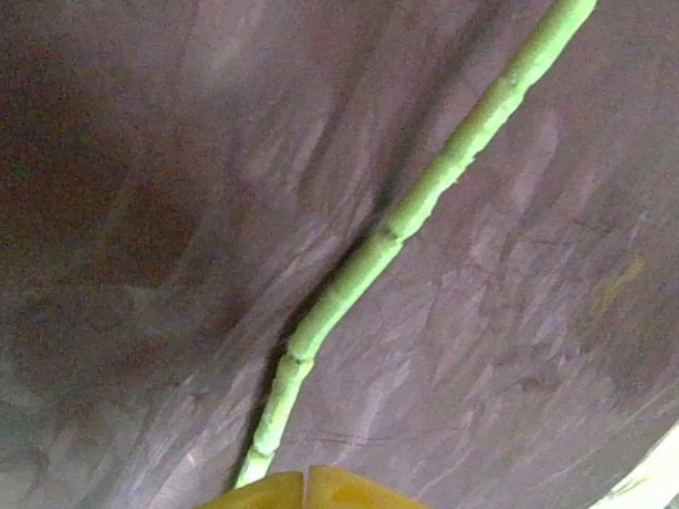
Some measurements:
Q: distance camera the single green stem @ (438, 173)
Measure in centimetres. Reply in plain English.
A: 10 cm, roughly.
Q: Which is further into the scene, the spot at (265, 123) or the spot at (508, 384)? Reply in plain English.
A: The spot at (508, 384) is deeper.
Q: Of the spot at (320, 188) and the spot at (178, 51), which lies nearer to the camera? Reply in plain English.
A: Closer: the spot at (178, 51)
Q: Is the spot at (185, 74) or the spot at (580, 359) the nearer one? Reply in plain English.
A: Closer: the spot at (185, 74)
